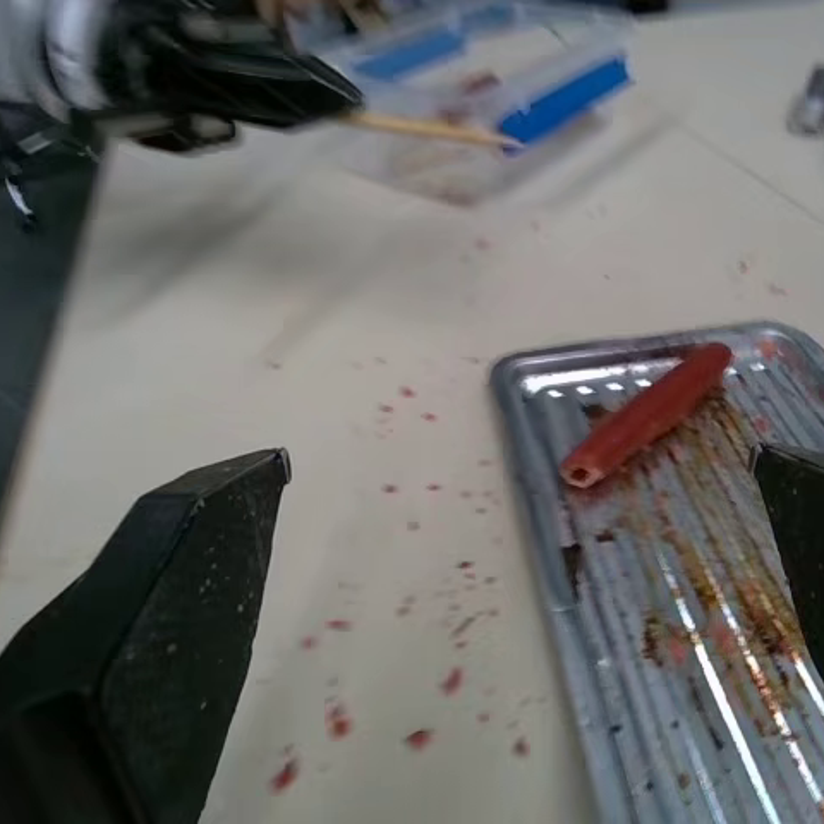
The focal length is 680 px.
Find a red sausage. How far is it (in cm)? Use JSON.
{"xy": [649, 416], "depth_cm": 24.8}
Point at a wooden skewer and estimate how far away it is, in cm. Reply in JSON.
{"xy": [455, 133], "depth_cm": 33.6}
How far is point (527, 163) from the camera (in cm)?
45.4
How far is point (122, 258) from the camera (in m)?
0.372
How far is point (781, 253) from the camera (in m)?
0.362
